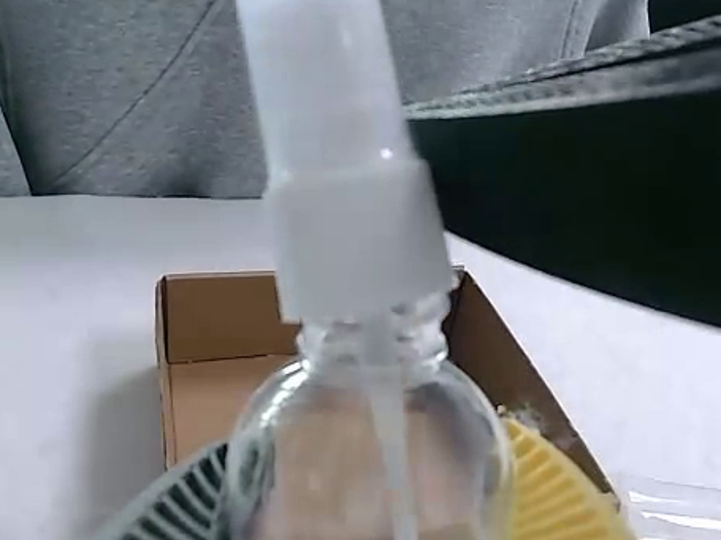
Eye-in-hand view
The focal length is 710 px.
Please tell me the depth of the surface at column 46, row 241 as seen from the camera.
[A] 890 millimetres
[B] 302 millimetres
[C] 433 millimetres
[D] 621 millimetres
C
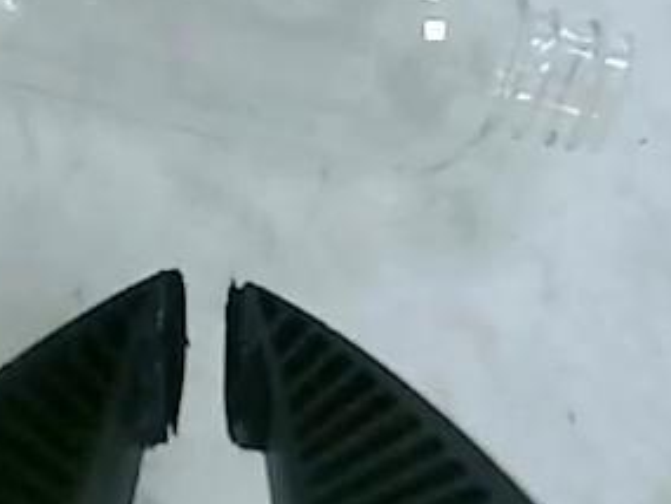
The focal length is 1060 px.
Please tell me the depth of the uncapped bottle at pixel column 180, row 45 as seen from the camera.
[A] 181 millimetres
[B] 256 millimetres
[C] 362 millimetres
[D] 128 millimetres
A
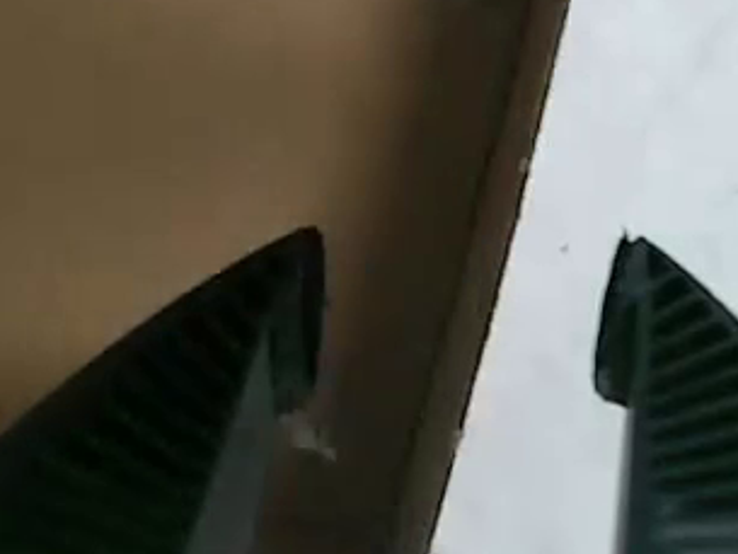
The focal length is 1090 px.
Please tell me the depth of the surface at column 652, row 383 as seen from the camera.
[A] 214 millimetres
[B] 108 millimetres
B
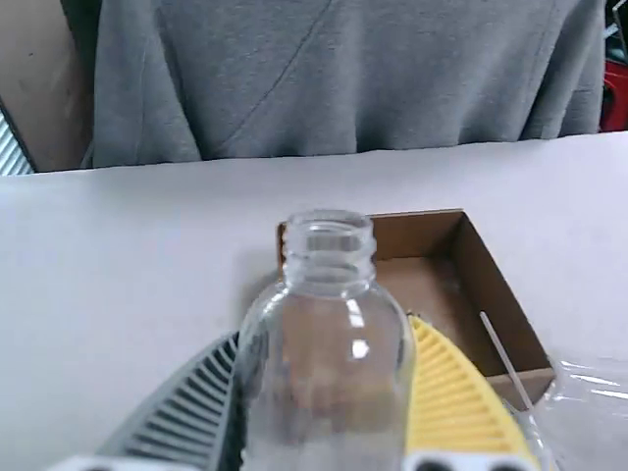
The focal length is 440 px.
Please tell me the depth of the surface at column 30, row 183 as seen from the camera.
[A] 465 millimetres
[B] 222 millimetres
A
